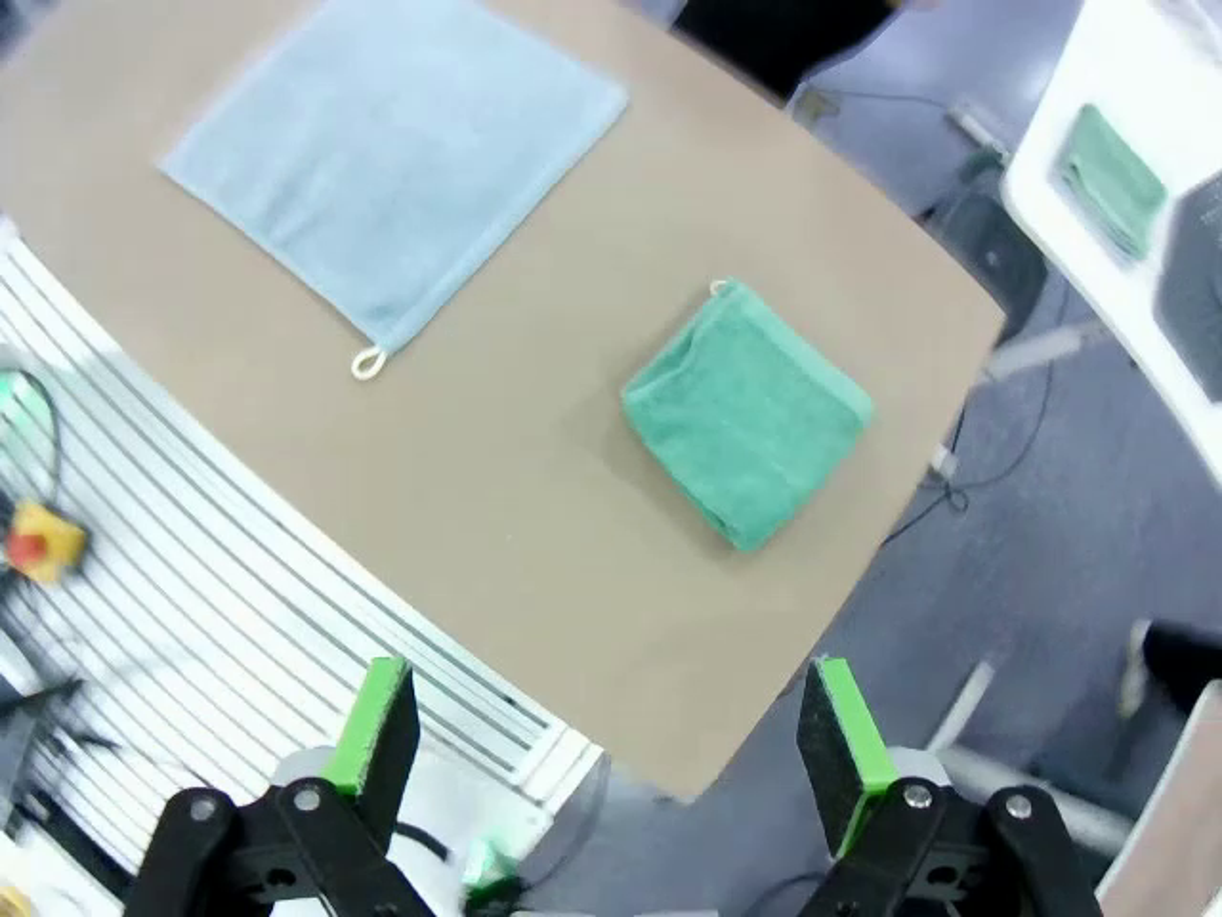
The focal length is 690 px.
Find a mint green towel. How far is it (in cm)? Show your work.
Pixel: (739, 409)
Edges: (667, 347), (819, 486)
Size in the image = sqrt((819 - 667)^2 + (486 - 347)^2) = 206 px
Physical size: about 17.5 cm
Distance from the camera = focal length * physical size / size in the image = 690 * 17.5 / 206 = 58.6 cm
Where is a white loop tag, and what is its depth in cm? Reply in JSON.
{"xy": [367, 363], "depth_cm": 55.7}
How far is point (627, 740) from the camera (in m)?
0.56
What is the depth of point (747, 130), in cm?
63.1
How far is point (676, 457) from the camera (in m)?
0.56
